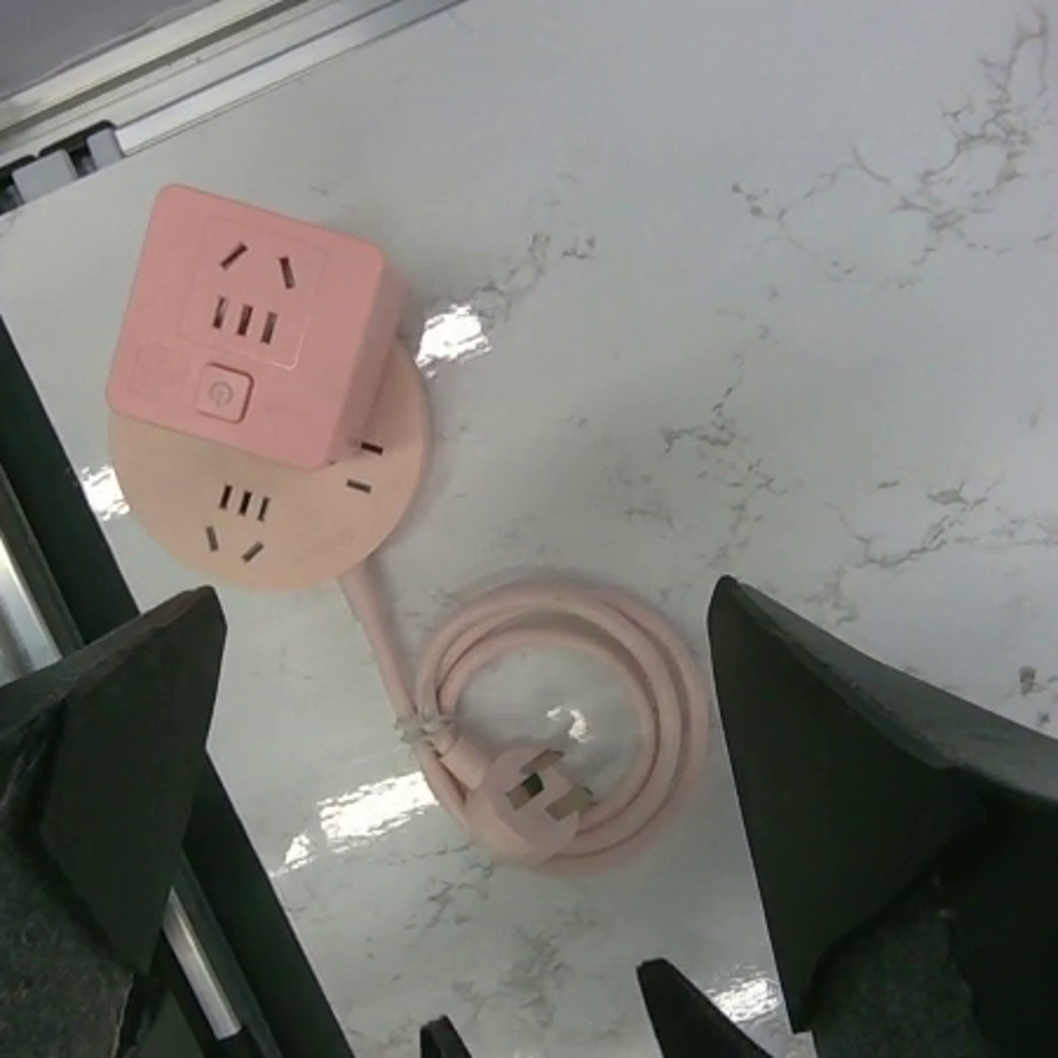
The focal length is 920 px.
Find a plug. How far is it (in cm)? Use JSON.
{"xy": [529, 801], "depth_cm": 30.6}
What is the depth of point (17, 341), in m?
0.32
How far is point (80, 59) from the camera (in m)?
0.33
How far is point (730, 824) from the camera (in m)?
0.33
